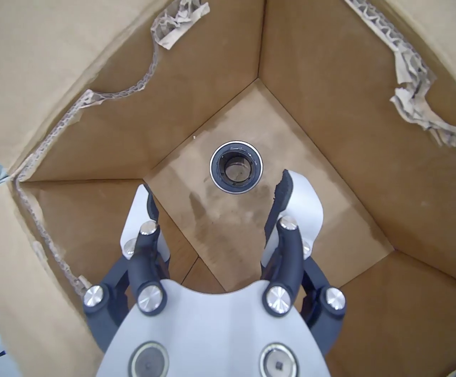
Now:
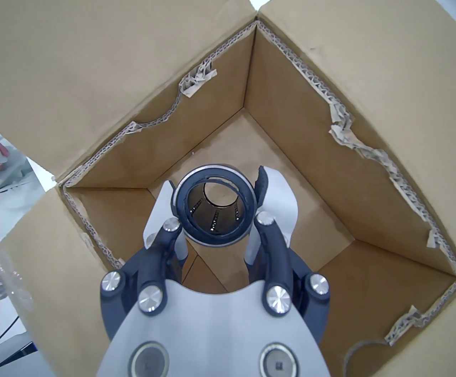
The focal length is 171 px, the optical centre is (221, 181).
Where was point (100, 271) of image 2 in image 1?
[55, 291]
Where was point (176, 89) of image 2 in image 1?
[149, 38]
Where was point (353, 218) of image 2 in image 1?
[398, 226]
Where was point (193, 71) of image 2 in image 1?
[172, 8]
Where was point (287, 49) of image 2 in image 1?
out of view
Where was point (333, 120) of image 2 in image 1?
[399, 80]
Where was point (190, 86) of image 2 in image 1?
[169, 31]
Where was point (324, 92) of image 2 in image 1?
[385, 31]
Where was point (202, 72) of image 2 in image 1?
[187, 8]
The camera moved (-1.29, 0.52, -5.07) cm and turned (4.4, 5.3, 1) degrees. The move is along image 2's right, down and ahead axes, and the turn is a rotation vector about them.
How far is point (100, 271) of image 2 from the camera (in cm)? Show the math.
In image 1: (55, 291)
Lens distortion: too large to triangulate
Depth by eye ≈ 13.2 cm
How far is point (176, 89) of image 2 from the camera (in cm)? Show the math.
In image 1: (149, 38)
Lens distortion: too large to triangulate
Depth by eye ≈ 14.7 cm
